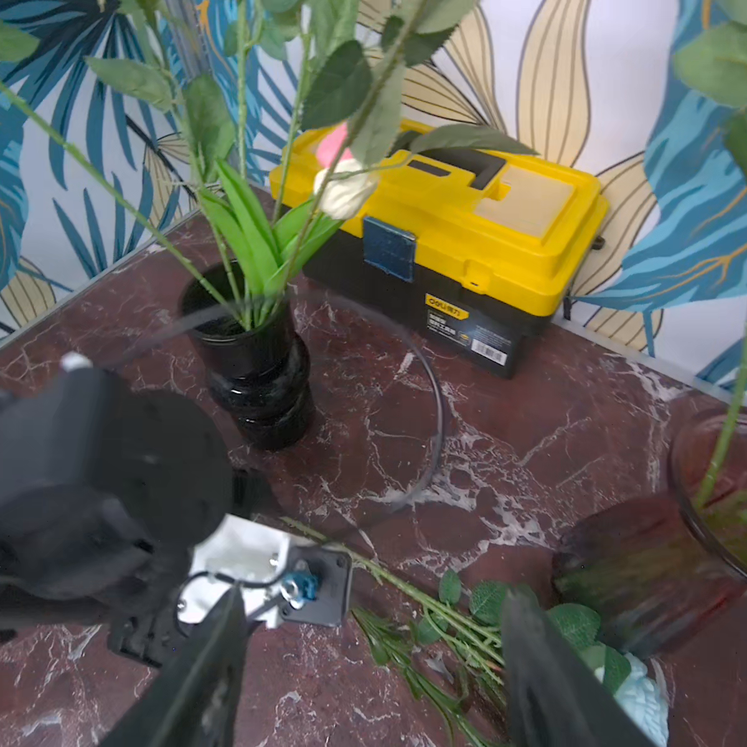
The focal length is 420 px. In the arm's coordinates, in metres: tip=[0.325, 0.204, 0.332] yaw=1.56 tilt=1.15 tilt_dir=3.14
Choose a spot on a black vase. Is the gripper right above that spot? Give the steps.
Black vase: at (259, 361)
Spot straight below the gripper: (375, 700)
Offset right in the image: about -0.102 m
Offset up in the image: about 0.211 m
Image right, in the arm's axes = (cos(yaw), sin(yaw)) = (cos(1.56), sin(1.56)) = (0.011, 1.000)
Image up, in the arm's axes = (-sin(yaw), cos(yaw)) = (-1.000, 0.011)
Move = offset right * image right + offset up * image up = -0.102 * (0.011, 1.000) + 0.211 * (-1.000, 0.011) = (-0.212, -0.100) m
New position = tip + move = (0.325, 0.204) + (-0.212, -0.100) = (0.113, 0.104) m
Distance to move = sqrt((-0.212)^2 + (-0.100)^2) = 0.234 m
Lined up (within 0.02 m)? 0.234 >= 0.02, so no
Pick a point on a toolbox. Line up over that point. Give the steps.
Toolbox: at (466, 242)
Spot straight below the gripper: (375, 700)
Offset right in the image: about 0.086 m
Offset up in the image: about 0.327 m
Image right, in the arm's axes = (cos(yaw), sin(yaw)) = (cos(1.56), sin(1.56)) = (0.011, 1.000)
Image up, in the arm's axes = (-sin(yaw), cos(yaw)) = (-1.000, 0.011)
Move = offset right * image right + offset up * image up = 0.086 * (0.011, 1.000) + 0.327 * (-1.000, 0.011) = (-0.326, 0.090) m
New position = tip + move = (0.325, 0.204) + (-0.326, 0.090) = (-0.001, 0.294) m
Distance to move = sqrt((-0.326)^2 + 0.090^2) = 0.338 m
Already lined up (within 0.02 m)? 0.338 >= 0.02, so no
